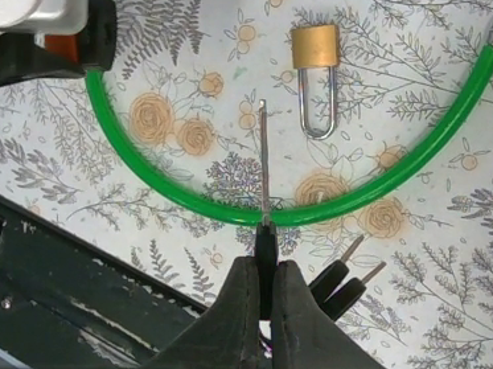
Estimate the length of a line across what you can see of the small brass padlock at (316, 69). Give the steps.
True span ≈ 7.3 cm
Edges: (314, 26), (320, 138)
Span in pixels = sqrt((320 - 314)^2 + (138 - 26)^2) = 112 px
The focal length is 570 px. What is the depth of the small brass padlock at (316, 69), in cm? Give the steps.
Distance = focal length * true span / span in pixels = 570 * 7.3 / 112 = 37.2 cm
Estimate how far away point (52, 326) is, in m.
0.482
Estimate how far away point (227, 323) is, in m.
0.099
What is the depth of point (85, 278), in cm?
46.8
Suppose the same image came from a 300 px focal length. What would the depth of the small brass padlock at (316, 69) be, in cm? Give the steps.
Distance = focal length * true span / span in pixels = 300 * 7.3 / 112 = 19.6 cm
